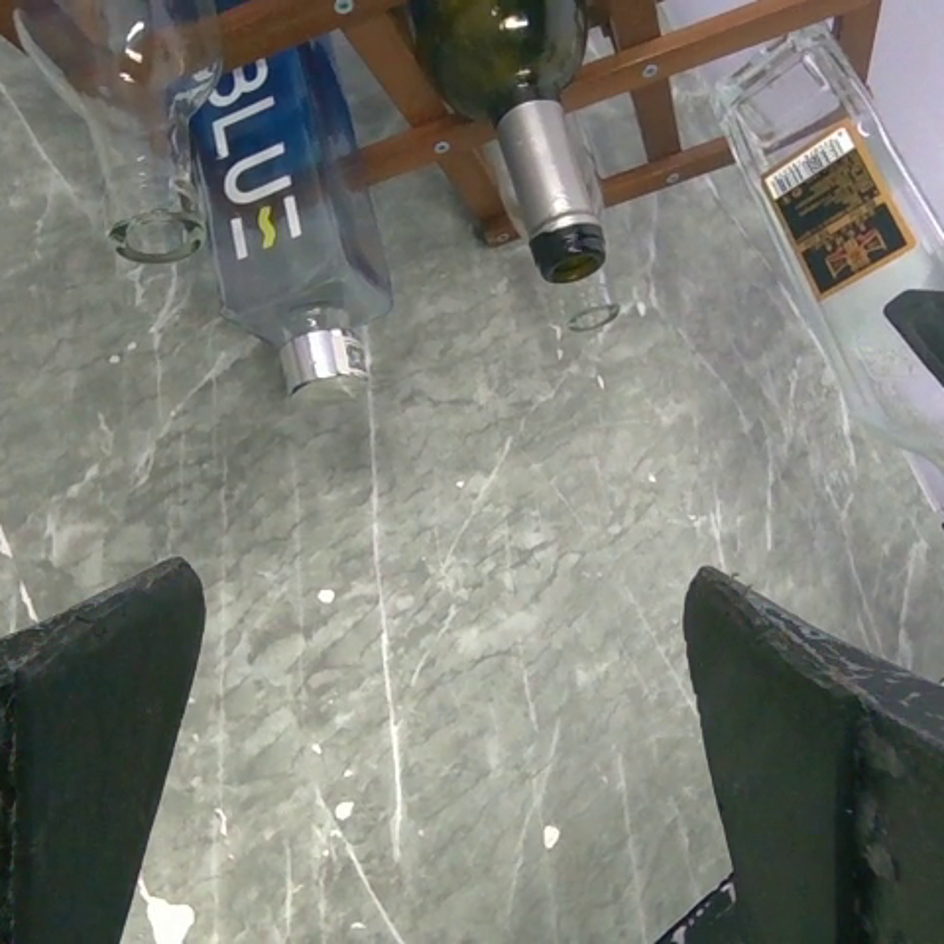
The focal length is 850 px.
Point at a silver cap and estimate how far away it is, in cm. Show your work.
Location: (323, 354)
Endpoints: (283, 370), (367, 359)
Size in the image = √((367 − 283)² + (370 − 359)²) = 85 px
Physical size ≈ 3.5 cm
Distance from the camera = focal length × physical size / size in the image = 850 × 3.5 / 85 = 35.0 cm
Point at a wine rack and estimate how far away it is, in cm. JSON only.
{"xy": [451, 152], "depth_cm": 41.6}
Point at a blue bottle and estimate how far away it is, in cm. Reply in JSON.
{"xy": [295, 231], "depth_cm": 33.7}
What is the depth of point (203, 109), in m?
0.362
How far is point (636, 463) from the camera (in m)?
0.520
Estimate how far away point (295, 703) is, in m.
0.375
